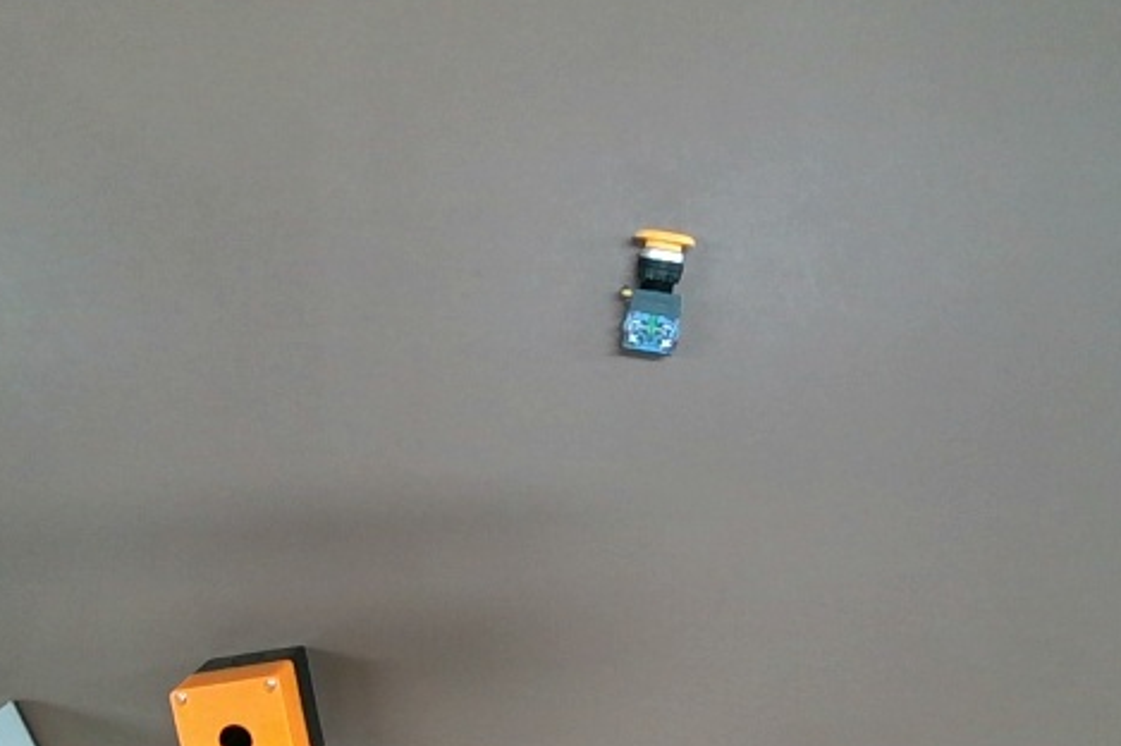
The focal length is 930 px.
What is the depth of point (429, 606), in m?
0.642
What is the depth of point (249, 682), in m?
0.584
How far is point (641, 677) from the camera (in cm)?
64.9
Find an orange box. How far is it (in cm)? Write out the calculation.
Location: (247, 711)
Opposite edges: (179, 739), (315, 713)
Size in pixels = √((315 − 179)² + (739 − 713)²) = 138 px
Physical size ≈ 8.6 cm
Depth = focal length × physical size / size in pixels = 930 × 8.6 / 138 = 58.0 cm
